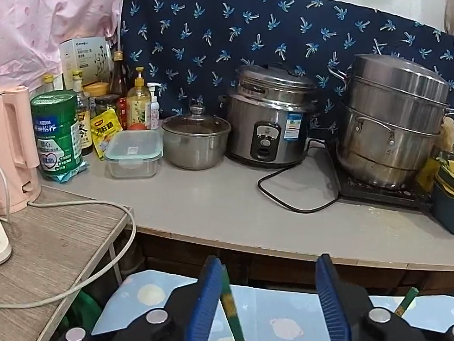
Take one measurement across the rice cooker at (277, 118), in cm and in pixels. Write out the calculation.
Real size ≈ 22.7 cm
Edges: (228, 107), (308, 126)
Size in the image = √((308 - 228)² + (126 - 107)²) = 82 px
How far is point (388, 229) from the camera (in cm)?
62.0
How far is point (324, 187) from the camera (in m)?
0.76
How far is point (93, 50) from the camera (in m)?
0.76
